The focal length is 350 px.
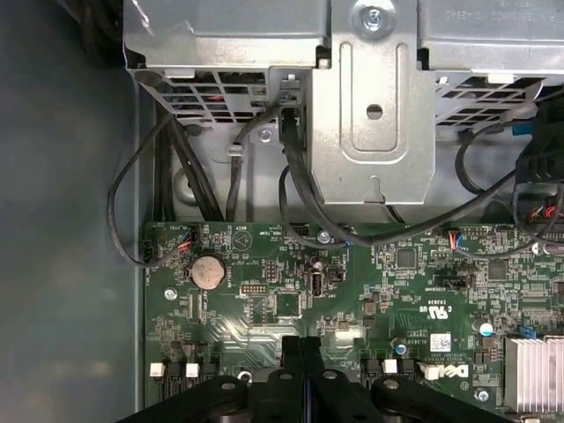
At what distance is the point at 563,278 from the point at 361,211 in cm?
13.3

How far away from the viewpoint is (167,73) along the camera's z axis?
0.139 meters

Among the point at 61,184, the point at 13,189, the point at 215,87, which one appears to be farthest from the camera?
the point at 215,87

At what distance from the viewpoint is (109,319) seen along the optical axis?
0.176 m

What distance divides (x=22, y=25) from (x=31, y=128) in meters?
0.032

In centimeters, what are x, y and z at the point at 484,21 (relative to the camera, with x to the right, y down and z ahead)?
(8.0, -7.6, 13.5)

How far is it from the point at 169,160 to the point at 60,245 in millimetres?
108

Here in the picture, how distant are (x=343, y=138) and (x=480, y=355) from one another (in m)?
0.176

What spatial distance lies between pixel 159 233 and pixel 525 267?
230 mm

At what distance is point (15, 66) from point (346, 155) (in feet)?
0.373

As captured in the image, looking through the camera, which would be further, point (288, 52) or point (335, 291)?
point (335, 291)

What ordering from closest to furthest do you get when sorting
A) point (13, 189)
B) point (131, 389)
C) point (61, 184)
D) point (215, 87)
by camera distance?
point (13, 189), point (61, 184), point (215, 87), point (131, 389)

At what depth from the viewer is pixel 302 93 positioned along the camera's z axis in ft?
0.485

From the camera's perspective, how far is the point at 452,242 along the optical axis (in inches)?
7.83

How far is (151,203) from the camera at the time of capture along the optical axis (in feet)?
0.739

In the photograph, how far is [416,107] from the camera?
5.31 inches

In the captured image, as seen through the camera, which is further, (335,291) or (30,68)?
(335,291)

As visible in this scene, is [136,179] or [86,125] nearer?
[86,125]

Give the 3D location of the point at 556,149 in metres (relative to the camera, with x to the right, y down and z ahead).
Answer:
(0.121, -0.029, 0.152)

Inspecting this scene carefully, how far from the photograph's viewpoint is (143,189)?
215 millimetres

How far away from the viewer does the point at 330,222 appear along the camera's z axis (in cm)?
16.1

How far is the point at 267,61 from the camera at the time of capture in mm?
136

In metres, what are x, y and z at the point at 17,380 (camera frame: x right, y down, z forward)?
(-0.082, 0.052, 0.108)
